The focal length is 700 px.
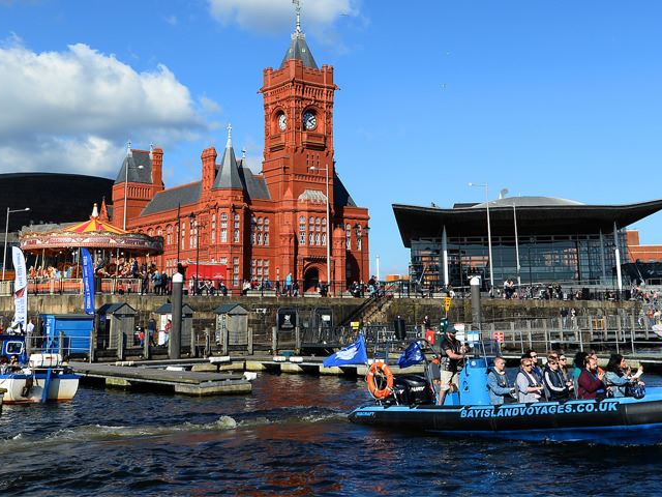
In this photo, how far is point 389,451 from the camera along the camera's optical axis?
1619 cm

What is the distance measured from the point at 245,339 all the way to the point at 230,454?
28257 mm

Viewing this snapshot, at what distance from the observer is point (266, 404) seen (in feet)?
77.3

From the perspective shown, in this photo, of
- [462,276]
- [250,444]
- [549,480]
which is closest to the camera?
[549,480]

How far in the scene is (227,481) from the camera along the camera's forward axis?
13497 mm

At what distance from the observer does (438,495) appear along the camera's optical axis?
1254 centimetres

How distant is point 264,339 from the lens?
4945cm

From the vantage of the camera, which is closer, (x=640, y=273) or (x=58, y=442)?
(x=58, y=442)

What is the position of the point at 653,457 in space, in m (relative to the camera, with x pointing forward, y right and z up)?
(14.66, 6.92, -4.48)

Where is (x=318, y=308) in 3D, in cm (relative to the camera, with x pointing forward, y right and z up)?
(5101, -93, -434)

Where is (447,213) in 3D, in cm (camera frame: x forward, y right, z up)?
(6461, 1086, 323)

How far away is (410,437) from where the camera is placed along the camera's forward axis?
58.3 ft

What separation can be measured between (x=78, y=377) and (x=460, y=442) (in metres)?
14.8

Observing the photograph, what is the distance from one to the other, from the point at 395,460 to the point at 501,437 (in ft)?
10.2

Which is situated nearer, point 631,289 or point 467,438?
point 467,438

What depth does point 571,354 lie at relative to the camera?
34.3 metres

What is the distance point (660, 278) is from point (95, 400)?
69305mm

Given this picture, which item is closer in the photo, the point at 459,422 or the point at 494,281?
the point at 459,422

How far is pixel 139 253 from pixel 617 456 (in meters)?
45.8

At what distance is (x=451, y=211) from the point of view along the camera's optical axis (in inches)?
2521

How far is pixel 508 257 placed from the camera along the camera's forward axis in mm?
73164

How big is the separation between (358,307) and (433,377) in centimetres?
3481

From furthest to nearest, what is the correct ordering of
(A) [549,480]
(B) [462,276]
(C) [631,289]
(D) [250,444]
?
(B) [462,276]
(C) [631,289]
(D) [250,444]
(A) [549,480]
